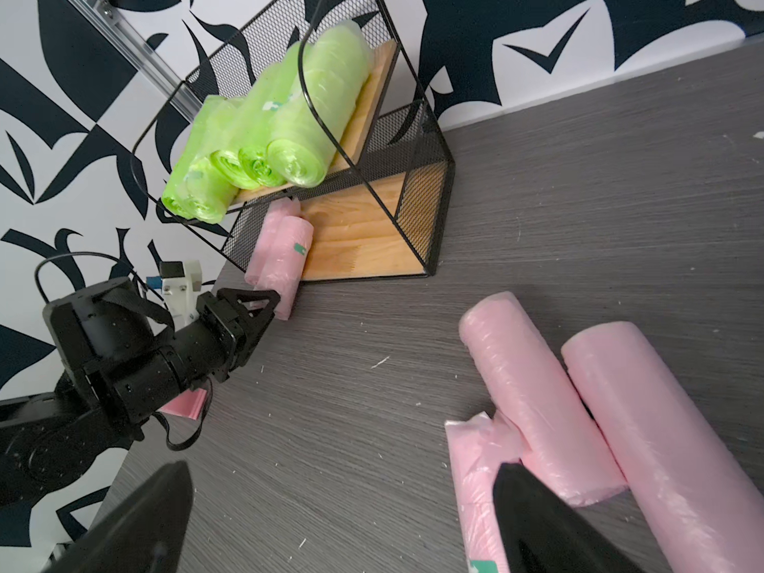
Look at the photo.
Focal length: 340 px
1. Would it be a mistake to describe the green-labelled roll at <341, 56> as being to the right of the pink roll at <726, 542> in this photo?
Yes
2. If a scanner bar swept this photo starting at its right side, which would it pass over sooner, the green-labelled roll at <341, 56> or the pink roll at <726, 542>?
The pink roll
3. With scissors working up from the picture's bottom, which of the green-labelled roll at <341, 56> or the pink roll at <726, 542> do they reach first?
The pink roll
